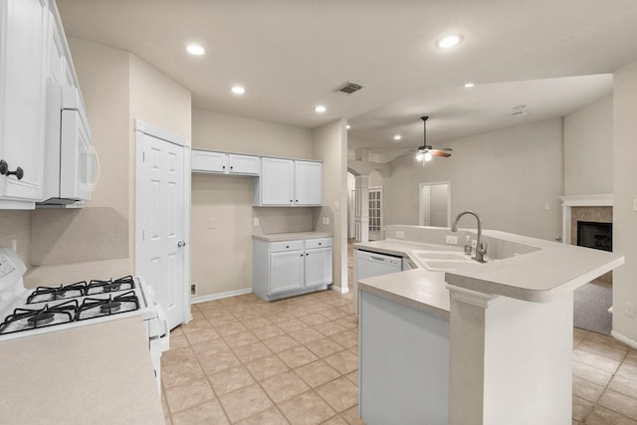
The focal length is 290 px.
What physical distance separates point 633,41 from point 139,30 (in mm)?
3825

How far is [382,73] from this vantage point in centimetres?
283

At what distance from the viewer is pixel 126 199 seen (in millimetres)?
2439

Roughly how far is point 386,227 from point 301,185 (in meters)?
1.51

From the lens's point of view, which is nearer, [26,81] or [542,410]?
[26,81]

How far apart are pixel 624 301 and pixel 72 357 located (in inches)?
158

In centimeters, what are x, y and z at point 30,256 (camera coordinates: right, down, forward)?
(-206, 31, 207)

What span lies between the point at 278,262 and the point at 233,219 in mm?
909

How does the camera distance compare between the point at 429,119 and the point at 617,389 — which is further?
the point at 429,119

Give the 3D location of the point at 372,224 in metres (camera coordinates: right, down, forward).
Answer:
(1.84, 0.41, 9.83)

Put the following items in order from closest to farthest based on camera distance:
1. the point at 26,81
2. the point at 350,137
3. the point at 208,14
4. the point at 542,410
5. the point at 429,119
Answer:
the point at 26,81 < the point at 542,410 < the point at 208,14 < the point at 429,119 < the point at 350,137

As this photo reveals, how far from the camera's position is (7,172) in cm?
69

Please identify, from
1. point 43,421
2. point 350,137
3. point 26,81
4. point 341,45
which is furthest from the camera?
point 350,137

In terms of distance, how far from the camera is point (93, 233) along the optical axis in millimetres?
2289

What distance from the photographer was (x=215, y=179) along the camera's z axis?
3988 mm

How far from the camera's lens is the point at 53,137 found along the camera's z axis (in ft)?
3.20

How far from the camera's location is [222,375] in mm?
2211

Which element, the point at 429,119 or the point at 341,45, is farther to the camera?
the point at 429,119

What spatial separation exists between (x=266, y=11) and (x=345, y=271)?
3.42 metres

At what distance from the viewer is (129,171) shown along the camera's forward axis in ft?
8.06

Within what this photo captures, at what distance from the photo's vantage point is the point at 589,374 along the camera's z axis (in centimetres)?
222

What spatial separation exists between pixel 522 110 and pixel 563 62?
7.79 feet

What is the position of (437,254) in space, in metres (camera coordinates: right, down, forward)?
(1.08, 0.38, 2.63)
